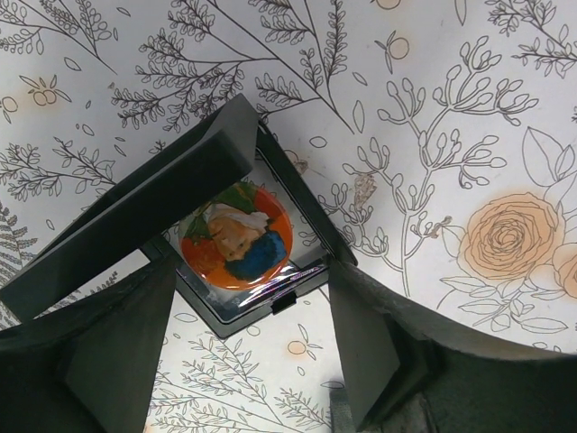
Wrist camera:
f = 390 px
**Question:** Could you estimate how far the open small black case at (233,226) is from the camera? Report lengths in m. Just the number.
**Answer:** 0.143

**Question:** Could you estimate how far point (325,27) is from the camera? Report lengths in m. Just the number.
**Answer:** 0.133

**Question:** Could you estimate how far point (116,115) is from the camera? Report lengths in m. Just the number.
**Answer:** 0.141

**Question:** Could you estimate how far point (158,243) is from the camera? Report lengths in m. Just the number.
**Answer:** 0.153

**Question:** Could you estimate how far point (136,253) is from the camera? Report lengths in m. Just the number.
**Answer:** 0.163

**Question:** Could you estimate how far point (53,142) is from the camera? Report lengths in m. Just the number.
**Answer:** 0.144

